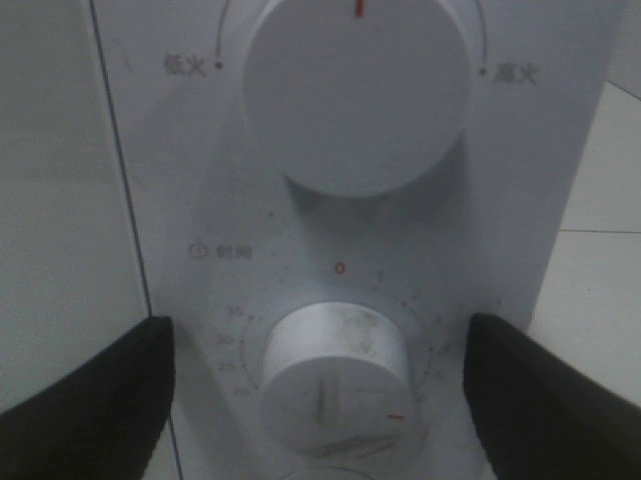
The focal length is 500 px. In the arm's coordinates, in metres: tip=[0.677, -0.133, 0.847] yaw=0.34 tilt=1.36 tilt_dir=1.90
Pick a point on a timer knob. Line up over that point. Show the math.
Timer knob: pixel (335, 369)
Where the gripper would land: (321, 349)
Error right in the image ~ 0.003 m
Error up in the image ~ -0.007 m
Image right, in the arm's axes = (cos(yaw), sin(yaw)) = (cos(0.34), sin(0.34)) = (0.943, 0.333)
Image up, in the arm's axes = (-sin(yaw), cos(yaw)) = (-0.333, 0.943)
Move = error right * image right + error up * image up = 0.003 * (0.943, 0.333) + (-0.007) * (-0.333, 0.943) = (0.005, -0.006) m
Target = tip + move = (0.677, -0.133) + (0.005, -0.006) = (0.682, -0.139) m
Distance to move = sqrt(0.005**2 + (-0.006)**2) = 0.008 m
Lined up before the move (within 0.02 m)? 0.008 < 0.02, so yes
